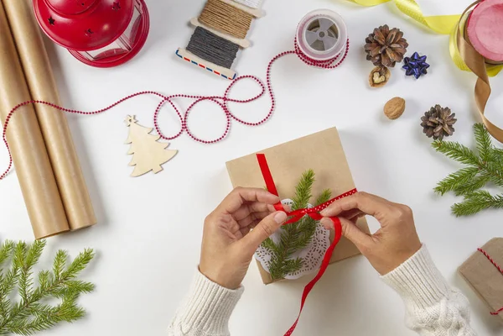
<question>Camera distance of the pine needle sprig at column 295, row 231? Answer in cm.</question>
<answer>Approximately 112.0 cm</answer>
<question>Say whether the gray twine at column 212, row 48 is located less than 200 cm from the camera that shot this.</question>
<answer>Yes</answer>
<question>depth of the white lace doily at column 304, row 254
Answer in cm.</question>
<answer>Approximately 113.9 cm</answer>
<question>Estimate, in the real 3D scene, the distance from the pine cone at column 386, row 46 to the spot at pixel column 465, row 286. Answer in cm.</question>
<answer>Approximately 40.8 cm</answer>
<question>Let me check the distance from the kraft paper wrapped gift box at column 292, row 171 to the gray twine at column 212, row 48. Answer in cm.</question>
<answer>Approximately 24.0 cm</answer>
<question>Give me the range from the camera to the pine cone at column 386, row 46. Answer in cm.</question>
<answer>Approximately 117.0 cm</answer>
